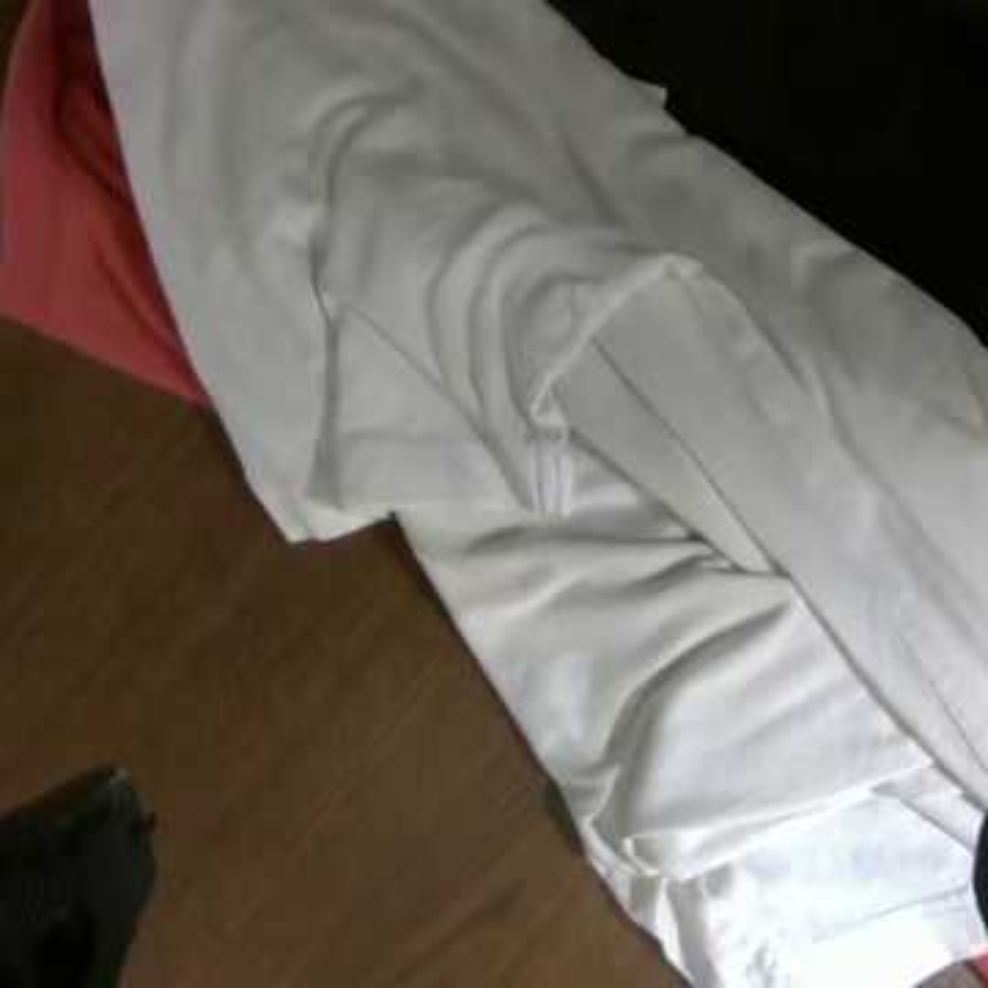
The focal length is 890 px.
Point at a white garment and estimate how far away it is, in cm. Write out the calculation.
Pixel: (830, 591)
Opposite edges: (547, 764), (915, 292)
Apparent size = sqrt((915 - 547)^2 + (764 - 292)^2) = 599 px
Actual size: about 19.8 cm
Depth = focal length * actual size / apparent size = 890 * 19.8 / 599 = 29.4 cm
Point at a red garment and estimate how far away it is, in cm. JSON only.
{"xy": [80, 289], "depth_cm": 28.8}
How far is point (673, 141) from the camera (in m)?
0.304
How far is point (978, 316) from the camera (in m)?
0.298
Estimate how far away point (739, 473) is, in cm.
27.6
